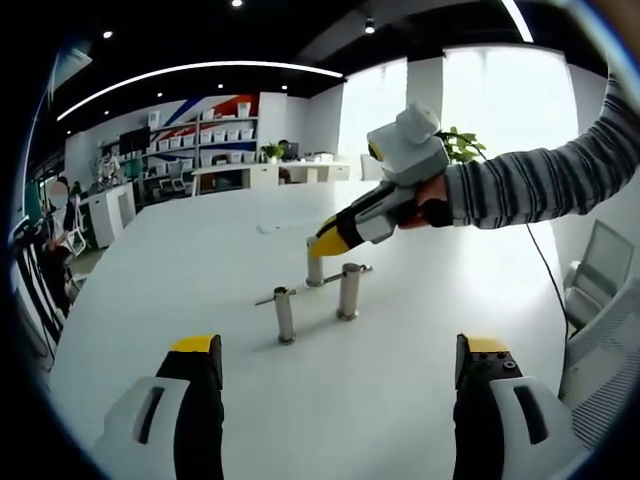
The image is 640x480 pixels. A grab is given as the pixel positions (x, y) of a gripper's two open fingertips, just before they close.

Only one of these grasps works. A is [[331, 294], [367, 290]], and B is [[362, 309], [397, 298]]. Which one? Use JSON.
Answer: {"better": "A", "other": "misses"}

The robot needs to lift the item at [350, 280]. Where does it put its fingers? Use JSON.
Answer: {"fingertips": [[330, 289], [367, 293]]}

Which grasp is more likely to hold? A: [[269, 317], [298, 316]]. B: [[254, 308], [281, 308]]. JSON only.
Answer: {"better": "A", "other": "finger_hits_object"}

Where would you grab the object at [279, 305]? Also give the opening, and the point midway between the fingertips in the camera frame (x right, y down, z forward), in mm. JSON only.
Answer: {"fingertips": [[265, 318], [303, 315]], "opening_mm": 36, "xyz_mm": [-46, 67, 184]}

